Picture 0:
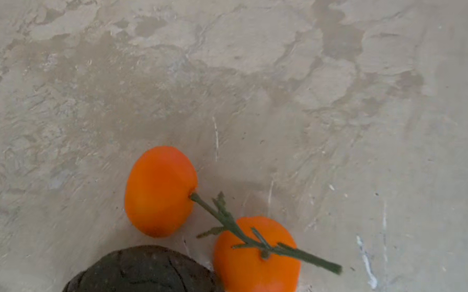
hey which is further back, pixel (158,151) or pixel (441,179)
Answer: pixel (441,179)
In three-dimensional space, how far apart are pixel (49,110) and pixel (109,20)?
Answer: around 73mm
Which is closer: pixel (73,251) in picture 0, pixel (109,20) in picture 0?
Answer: pixel (73,251) in picture 0
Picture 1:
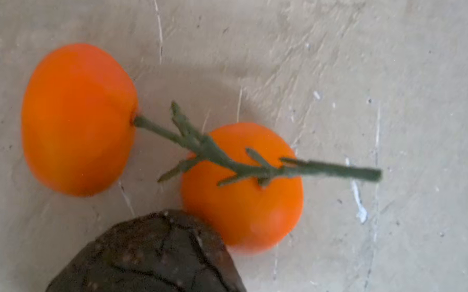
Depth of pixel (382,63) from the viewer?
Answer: around 172mm
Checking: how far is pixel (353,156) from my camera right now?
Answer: around 163mm
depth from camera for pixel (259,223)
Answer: around 117mm
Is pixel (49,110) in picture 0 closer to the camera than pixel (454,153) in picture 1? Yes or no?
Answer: no
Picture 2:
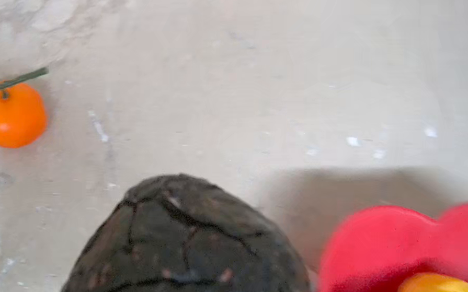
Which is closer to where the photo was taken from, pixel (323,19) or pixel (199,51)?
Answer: pixel (199,51)
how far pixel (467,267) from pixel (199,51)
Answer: around 232mm
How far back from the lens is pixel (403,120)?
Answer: around 324mm
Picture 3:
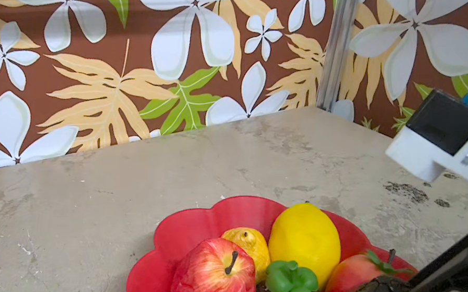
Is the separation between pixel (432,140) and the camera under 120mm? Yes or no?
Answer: no
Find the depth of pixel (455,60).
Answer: around 731mm
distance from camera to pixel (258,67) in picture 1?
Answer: around 153mm
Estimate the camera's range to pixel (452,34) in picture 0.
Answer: around 262mm
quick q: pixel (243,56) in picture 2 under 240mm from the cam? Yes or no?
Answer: no
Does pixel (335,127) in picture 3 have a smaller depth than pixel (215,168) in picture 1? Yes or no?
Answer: no
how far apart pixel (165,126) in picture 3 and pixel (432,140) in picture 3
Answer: around 550mm
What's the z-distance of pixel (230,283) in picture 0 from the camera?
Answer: around 166mm
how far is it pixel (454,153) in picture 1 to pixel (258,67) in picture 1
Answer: around 97mm
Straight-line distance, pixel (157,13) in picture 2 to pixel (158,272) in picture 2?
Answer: around 275mm
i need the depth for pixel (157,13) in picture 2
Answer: around 297mm
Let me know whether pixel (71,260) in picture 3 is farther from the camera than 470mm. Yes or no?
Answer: no
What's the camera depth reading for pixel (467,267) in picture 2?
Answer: around 253mm
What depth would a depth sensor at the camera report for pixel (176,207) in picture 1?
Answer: around 135mm
